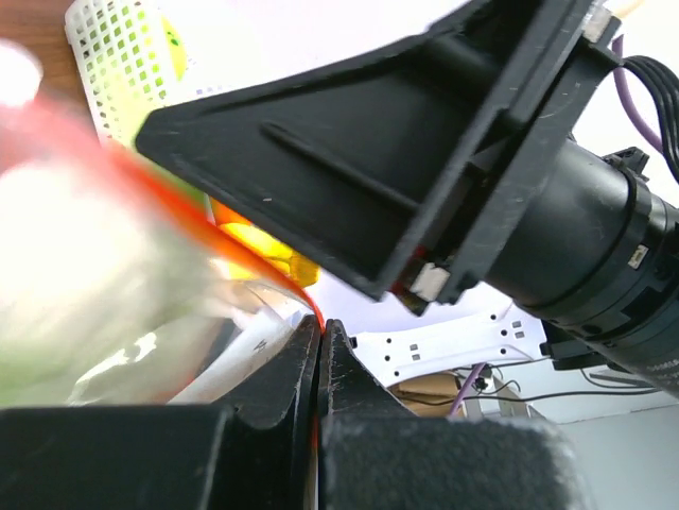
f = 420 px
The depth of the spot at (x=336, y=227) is 11 centimeters.
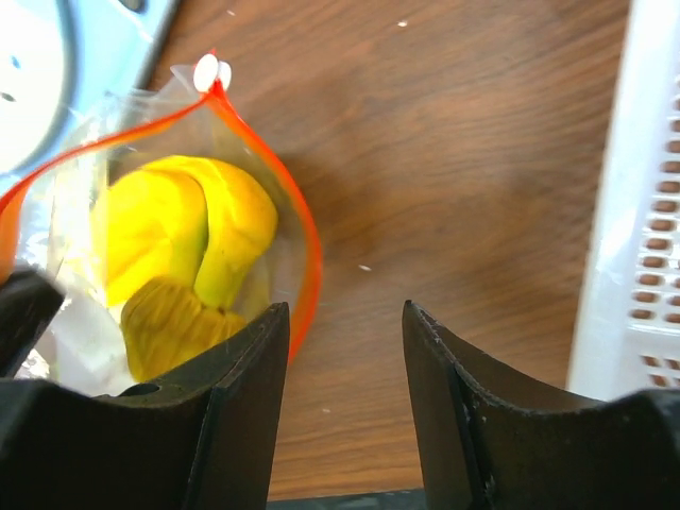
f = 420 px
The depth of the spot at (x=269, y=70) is 25 centimeters.
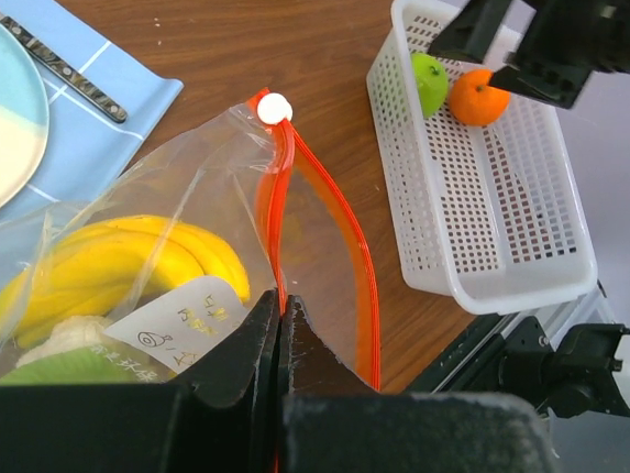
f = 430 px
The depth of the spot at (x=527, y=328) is 59 centimeters.
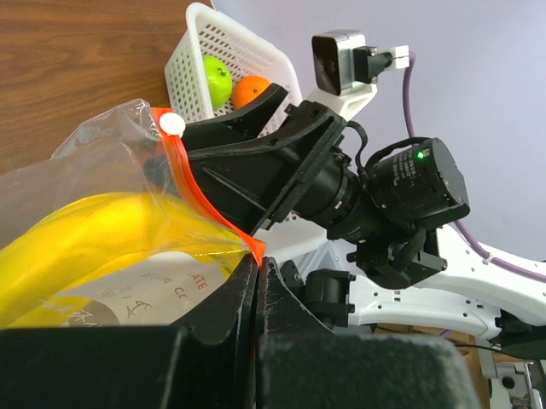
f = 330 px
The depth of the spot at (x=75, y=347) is 3 centimeters.
